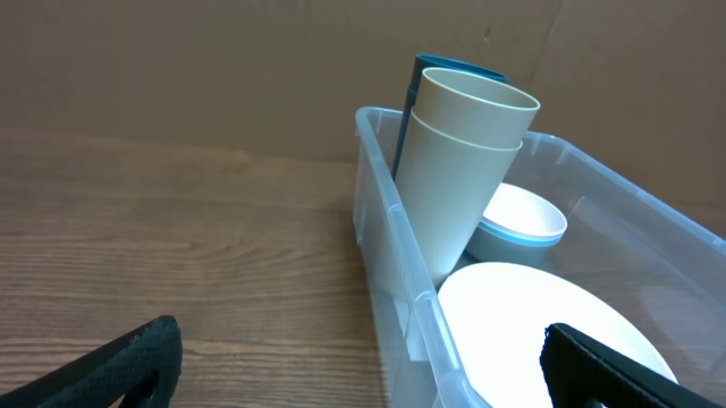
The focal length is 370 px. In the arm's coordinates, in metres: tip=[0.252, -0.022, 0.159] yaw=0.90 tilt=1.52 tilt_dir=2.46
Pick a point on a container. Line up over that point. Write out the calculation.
Container: pixel (636, 254)
Going straight down, the gripper lands: below the image
Error right in the image ≈ 0.286 m
Error up in the image ≈ 0.220 m
Image right, in the arm's axes = (cos(yaw), sin(yaw)) = (cos(0.90), sin(0.90)) = (0.622, 0.783)
Image up, in the arm's axes = (-sin(yaw), cos(yaw)) = (-0.783, 0.622)
Move = error right × image right + error up × image up = 0.286 × (0.622, 0.783) + 0.220 × (-0.783, 0.622) = (0.006, 0.361) m
Target = tip + move = (0.252, -0.022) + (0.006, 0.361) = (0.258, 0.339) m
Distance to move = √(0.006² + 0.361²) = 0.361 m
Lined up before the move (within 0.02 m)? 0.361 ≥ 0.02, so no
